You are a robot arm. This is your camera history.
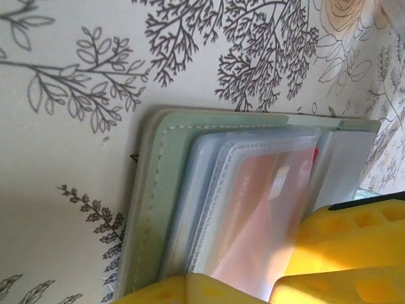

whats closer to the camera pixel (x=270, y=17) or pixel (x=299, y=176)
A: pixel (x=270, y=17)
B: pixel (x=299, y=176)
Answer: A: pixel (x=270, y=17)
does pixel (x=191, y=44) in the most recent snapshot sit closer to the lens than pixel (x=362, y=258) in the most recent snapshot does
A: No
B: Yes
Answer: B: Yes
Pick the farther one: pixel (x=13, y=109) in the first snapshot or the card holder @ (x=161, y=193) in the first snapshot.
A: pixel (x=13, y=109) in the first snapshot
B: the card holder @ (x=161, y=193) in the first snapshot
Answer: B: the card holder @ (x=161, y=193) in the first snapshot
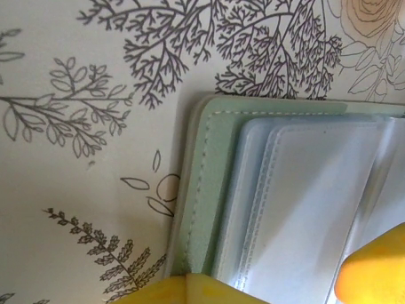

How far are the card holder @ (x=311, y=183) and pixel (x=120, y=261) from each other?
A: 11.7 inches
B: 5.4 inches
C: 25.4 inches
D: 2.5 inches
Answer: D: 2.5 inches
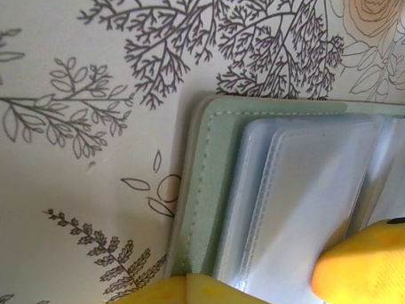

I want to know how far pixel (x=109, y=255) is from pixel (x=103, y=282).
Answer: 0.3 inches
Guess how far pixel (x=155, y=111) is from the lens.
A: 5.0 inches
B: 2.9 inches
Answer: B: 2.9 inches
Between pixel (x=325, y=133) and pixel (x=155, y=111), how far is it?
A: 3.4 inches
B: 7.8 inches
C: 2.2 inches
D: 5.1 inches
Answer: C: 2.2 inches
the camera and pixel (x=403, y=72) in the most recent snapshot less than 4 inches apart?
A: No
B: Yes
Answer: A: No
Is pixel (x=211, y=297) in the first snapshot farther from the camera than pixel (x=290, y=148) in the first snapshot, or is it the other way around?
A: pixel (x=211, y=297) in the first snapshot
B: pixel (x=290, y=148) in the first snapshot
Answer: B: pixel (x=290, y=148) in the first snapshot
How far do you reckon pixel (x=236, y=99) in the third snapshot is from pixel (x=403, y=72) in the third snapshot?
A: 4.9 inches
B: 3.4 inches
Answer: B: 3.4 inches
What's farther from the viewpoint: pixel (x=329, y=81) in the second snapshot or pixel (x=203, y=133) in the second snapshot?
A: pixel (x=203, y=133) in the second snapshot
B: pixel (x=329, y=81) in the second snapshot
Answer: B: pixel (x=329, y=81) in the second snapshot
